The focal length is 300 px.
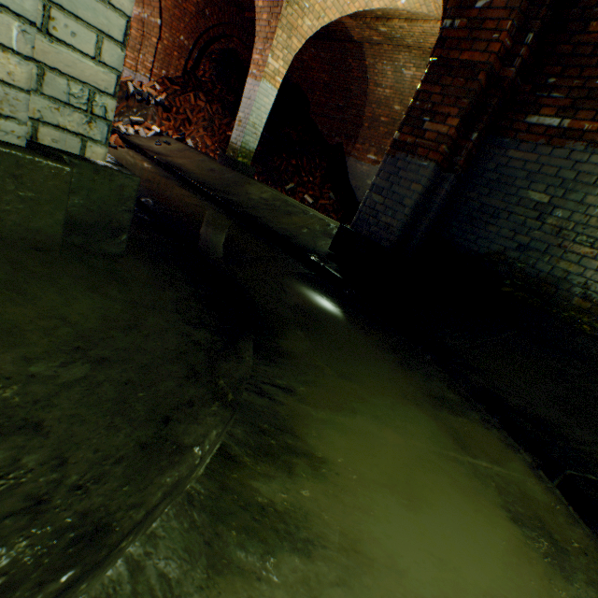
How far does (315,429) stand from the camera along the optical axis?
1.25 meters

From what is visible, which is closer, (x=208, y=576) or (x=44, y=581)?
(x=44, y=581)

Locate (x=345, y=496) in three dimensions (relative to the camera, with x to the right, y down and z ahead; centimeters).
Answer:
(16, 68, 102)

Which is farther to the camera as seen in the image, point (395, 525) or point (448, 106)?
point (448, 106)

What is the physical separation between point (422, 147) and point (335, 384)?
322 cm

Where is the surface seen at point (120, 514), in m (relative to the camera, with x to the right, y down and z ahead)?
(-0.37, 0.44, 0.62)

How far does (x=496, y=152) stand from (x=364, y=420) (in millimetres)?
3812

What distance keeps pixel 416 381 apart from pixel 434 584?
50.4 inches

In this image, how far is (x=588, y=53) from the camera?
3025 mm

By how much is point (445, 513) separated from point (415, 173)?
3.48 meters

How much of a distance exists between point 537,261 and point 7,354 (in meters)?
4.24

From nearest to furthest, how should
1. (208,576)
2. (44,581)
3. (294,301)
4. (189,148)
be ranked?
(44,581), (208,576), (294,301), (189,148)

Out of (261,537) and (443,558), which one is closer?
(261,537)

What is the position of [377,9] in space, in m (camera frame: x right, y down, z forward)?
(1.71, -6.26, 6.47)

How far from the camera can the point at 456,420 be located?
1.82m

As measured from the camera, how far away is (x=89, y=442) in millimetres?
704

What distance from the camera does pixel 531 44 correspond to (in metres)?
3.13

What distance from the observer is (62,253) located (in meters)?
1.19

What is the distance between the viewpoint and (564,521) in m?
1.39

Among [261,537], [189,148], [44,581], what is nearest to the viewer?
[44,581]

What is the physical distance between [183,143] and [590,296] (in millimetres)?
9098

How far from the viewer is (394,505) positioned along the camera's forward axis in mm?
1078

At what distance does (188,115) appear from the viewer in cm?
928
